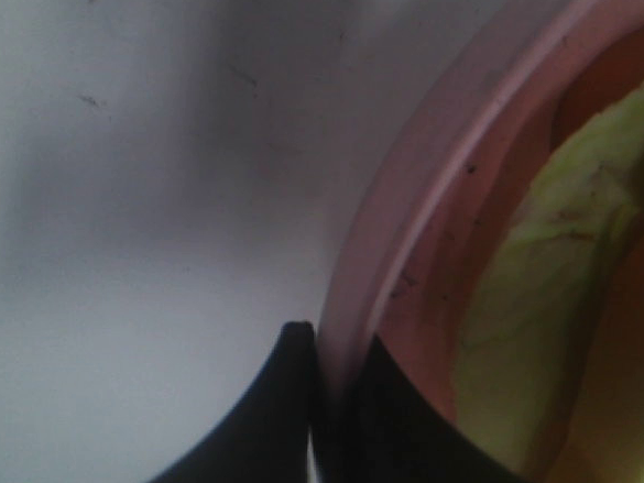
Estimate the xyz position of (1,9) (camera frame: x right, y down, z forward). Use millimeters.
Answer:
(-78, -57, 133)

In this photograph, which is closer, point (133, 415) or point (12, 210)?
point (12, 210)

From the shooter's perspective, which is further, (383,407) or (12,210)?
(12,210)

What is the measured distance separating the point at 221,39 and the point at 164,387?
0.120m

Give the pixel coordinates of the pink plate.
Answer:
(416, 196)

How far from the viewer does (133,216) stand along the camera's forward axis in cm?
16.7

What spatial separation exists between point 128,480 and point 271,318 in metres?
0.080

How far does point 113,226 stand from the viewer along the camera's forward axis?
166mm

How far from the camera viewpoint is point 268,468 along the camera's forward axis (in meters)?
0.068

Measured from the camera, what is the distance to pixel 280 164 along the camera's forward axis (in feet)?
0.587

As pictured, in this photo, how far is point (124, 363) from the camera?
0.187m

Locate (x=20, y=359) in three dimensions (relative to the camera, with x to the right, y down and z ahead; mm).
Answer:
(-93, 36, 173)

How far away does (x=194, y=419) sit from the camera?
209 mm

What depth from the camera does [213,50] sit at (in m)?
0.156

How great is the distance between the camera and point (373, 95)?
18.2cm

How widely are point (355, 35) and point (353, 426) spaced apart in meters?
0.125

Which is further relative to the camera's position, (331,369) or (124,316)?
(124,316)

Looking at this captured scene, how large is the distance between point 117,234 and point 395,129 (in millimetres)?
98
